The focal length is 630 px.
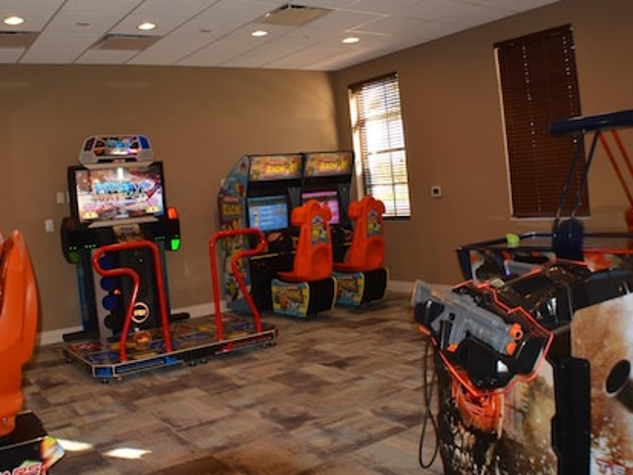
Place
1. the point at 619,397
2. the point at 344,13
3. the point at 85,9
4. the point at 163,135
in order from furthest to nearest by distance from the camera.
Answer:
the point at 163,135 > the point at 344,13 > the point at 85,9 > the point at 619,397

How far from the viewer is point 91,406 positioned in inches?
172

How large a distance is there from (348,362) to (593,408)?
2.78 metres

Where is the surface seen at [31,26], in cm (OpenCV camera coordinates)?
(-246, -182, 514)

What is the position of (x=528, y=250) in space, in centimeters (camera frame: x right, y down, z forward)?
(153, 9, 480)

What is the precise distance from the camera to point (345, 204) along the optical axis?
316 inches

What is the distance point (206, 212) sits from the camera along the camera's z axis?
766cm

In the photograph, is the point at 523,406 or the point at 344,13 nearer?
the point at 523,406

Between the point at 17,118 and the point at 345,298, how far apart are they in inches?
161

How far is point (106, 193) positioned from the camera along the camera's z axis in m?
6.32

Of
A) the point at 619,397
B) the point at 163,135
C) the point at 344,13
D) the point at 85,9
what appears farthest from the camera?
the point at 163,135

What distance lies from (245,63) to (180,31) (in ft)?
6.11

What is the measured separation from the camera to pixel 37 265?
652 centimetres

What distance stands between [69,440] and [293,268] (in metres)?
3.81

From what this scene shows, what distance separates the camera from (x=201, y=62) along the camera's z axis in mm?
7306

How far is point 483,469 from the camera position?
2712 millimetres

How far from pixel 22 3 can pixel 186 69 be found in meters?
3.04

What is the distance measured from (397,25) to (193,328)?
12.2ft

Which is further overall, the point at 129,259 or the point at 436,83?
the point at 436,83

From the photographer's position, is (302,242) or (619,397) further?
(302,242)

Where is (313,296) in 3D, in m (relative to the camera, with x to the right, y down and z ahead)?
(-0.04, 0.62, 6.72)

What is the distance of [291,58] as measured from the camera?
7674 millimetres

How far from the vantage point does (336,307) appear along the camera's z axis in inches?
289
